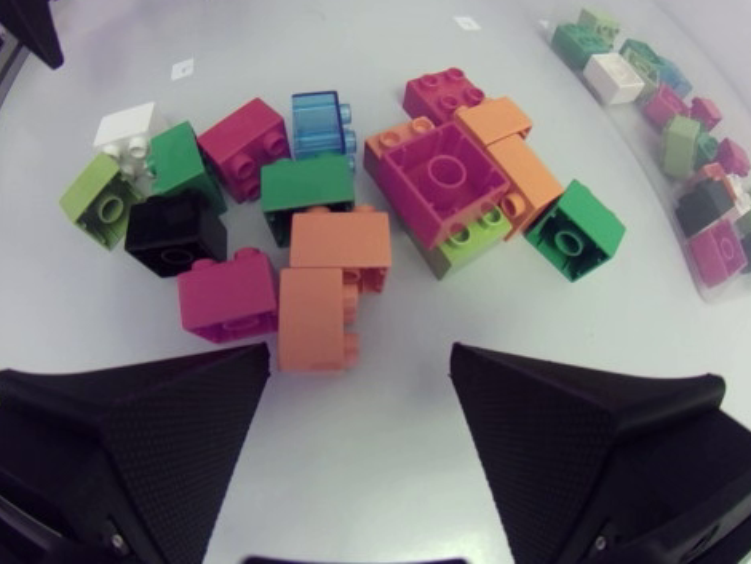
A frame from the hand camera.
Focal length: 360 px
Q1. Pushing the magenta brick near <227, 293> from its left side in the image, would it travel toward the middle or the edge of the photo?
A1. the middle

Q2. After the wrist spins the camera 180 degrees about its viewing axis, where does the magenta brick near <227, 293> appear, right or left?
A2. right

